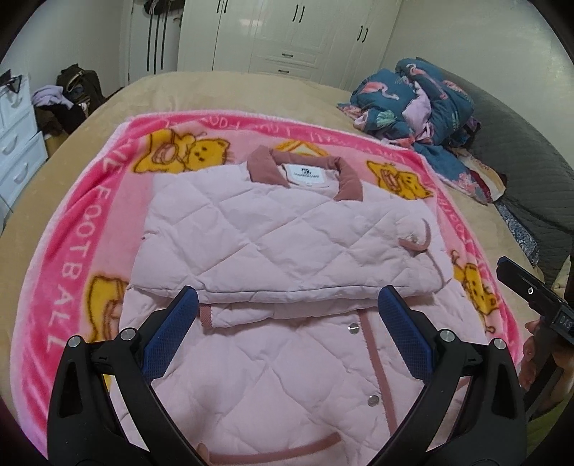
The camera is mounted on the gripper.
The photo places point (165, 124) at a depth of 49.2 cm.
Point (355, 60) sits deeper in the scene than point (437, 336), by 197.7 cm.
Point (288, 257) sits 23.9 cm from the camera.
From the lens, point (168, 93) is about 75.2 cm away.
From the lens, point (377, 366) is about 21.3 cm away.
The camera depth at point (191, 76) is 102.8 cm.
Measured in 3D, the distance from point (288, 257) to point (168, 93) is 97.6 cm.
